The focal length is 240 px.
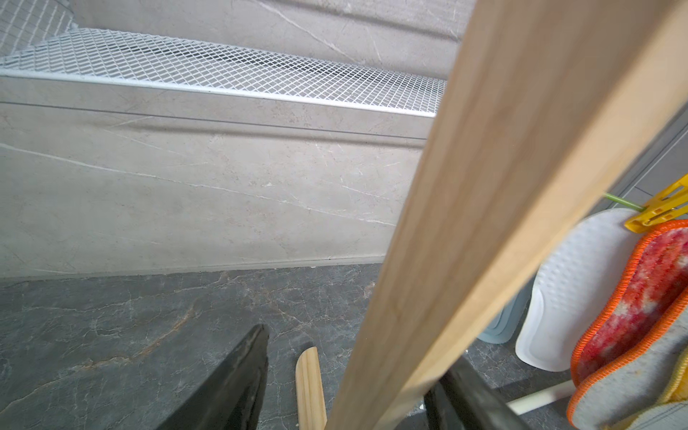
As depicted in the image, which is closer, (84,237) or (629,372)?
(629,372)

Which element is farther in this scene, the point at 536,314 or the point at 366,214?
the point at 366,214

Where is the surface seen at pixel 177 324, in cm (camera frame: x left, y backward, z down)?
(21.9, -31.7, 14.6)

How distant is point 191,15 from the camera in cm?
23.9

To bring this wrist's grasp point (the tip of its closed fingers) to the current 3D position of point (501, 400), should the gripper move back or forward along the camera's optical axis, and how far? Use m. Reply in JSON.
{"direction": "back", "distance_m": 0.037}

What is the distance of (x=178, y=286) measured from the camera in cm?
35.7

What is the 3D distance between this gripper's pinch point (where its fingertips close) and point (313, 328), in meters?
0.28

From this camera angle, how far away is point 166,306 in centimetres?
33.1

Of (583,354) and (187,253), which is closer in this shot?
(583,354)

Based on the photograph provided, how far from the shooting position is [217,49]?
233 millimetres

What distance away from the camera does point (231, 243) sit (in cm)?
39.4

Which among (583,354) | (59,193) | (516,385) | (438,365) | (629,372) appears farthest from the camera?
(516,385)

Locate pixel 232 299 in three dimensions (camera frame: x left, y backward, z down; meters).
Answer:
(0.164, -0.355, 0.129)

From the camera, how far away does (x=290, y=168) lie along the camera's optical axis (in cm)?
34.7

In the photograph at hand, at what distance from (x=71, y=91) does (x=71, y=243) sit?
208mm

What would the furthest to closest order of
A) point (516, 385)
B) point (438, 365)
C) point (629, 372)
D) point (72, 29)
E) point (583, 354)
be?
point (516, 385), point (583, 354), point (629, 372), point (72, 29), point (438, 365)

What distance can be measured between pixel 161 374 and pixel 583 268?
47.0 cm

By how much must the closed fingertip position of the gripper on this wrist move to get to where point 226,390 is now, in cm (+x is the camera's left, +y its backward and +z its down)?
(3.2, 3.0, -0.4)

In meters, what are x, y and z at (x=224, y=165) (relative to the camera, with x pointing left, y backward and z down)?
(0.160, -0.323, -0.051)

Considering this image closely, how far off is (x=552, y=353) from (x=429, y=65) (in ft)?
1.22

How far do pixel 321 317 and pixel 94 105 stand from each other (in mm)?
361

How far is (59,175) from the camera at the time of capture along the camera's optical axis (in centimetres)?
28.7

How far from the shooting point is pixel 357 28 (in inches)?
10.81

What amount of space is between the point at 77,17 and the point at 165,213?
8.27 inches

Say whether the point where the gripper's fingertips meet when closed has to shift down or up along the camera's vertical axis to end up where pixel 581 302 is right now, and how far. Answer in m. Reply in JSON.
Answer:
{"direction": "down", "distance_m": 0.047}

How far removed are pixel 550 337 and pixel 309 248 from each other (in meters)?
0.35

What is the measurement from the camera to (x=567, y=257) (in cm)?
25.0
